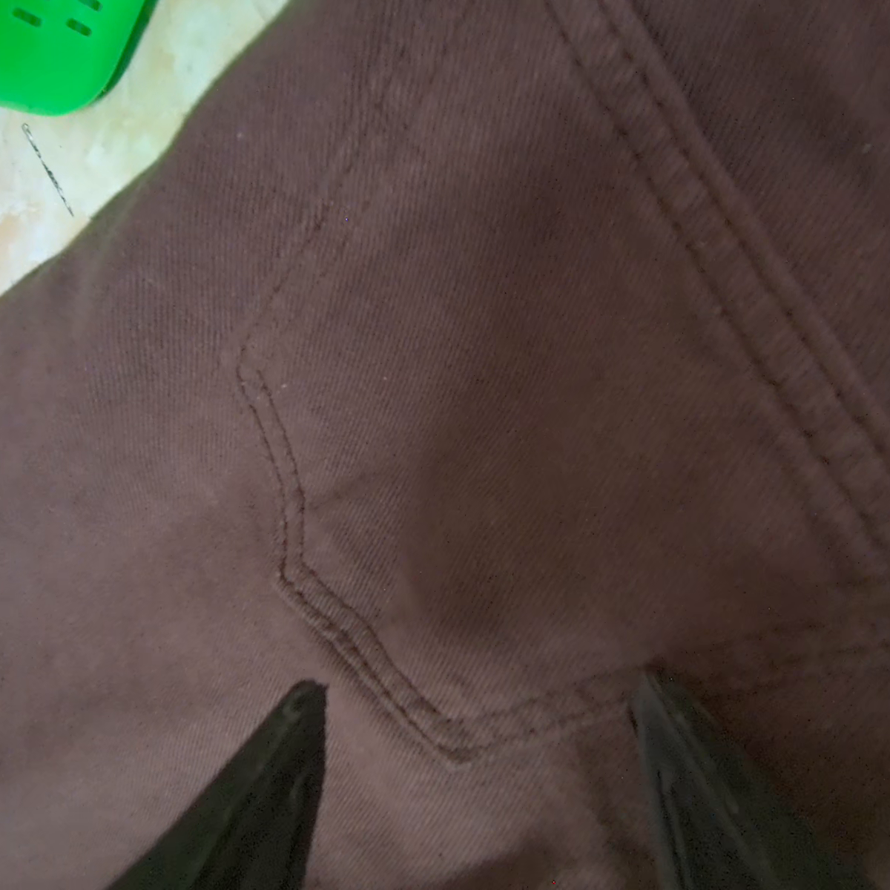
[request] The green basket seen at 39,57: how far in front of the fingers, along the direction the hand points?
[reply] 110mm in the pointing direction.
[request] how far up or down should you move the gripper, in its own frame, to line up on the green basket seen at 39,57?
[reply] Go 115mm up.
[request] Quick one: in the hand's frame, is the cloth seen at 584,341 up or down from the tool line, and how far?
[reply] It's 60mm up.
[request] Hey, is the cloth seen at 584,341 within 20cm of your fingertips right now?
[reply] yep
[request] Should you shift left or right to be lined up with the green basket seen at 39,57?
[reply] Left.
